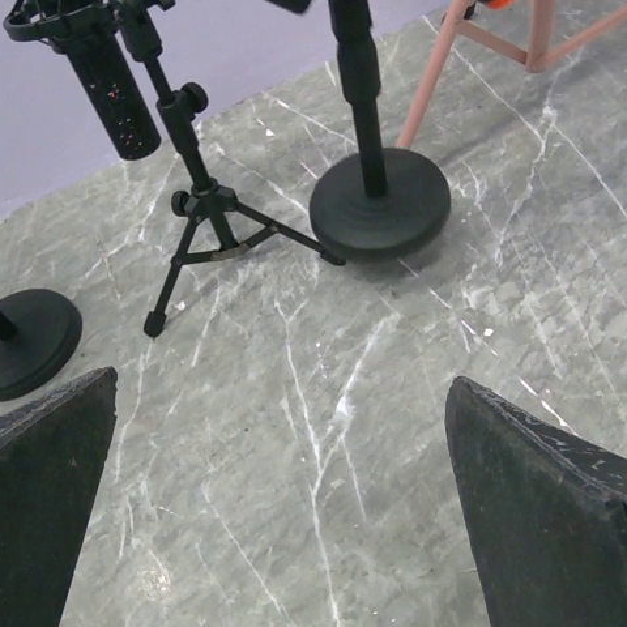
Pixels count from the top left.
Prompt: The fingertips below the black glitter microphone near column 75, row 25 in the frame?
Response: Yes.

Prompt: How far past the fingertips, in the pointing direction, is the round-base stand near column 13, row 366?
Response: Close to 18.3 cm.

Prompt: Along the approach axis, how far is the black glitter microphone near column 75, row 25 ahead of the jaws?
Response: Estimated 30.2 cm.

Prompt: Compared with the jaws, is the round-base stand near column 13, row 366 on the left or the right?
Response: Left.

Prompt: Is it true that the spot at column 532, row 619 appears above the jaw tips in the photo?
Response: No.

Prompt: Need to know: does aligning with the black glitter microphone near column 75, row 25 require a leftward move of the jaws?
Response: Yes

